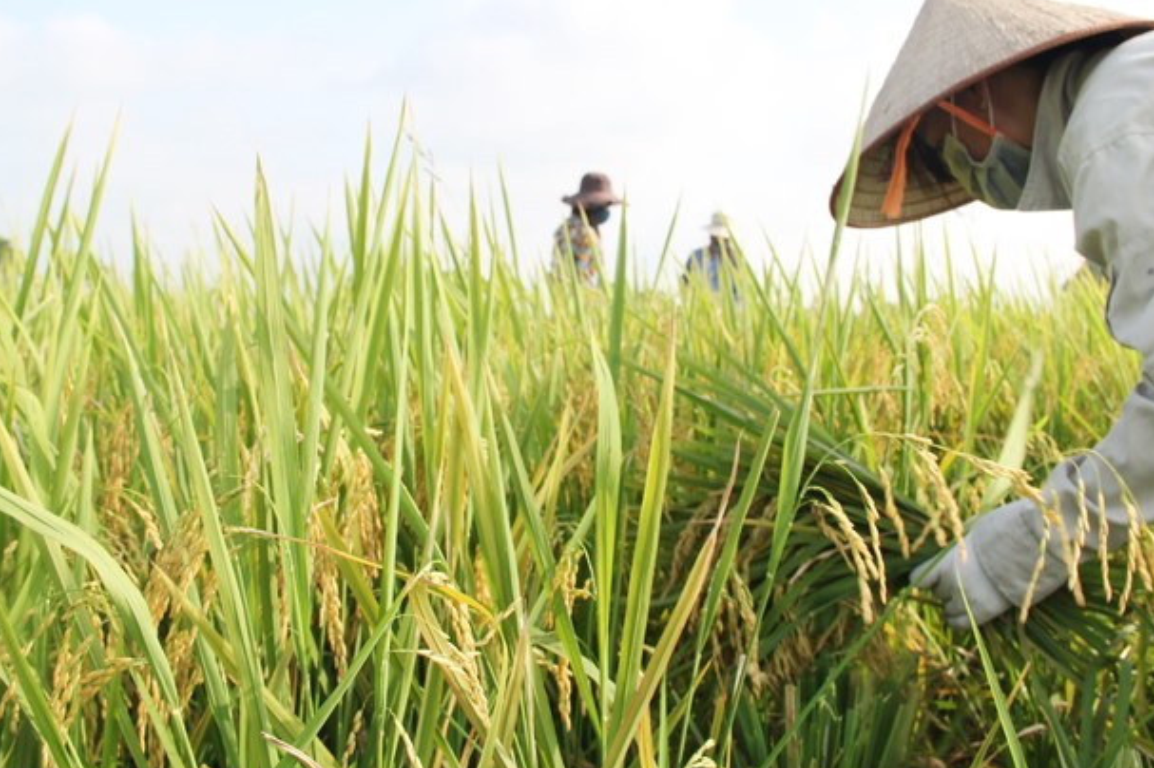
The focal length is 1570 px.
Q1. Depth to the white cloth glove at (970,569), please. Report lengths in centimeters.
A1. 158.2 cm or so.

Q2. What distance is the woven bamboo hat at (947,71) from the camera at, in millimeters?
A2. Roughly 1687 mm from the viewpoint.

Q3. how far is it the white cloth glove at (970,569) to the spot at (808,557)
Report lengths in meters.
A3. The distance is about 0.175 m.

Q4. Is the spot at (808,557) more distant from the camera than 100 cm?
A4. Yes.

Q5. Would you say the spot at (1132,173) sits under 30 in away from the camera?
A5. No.

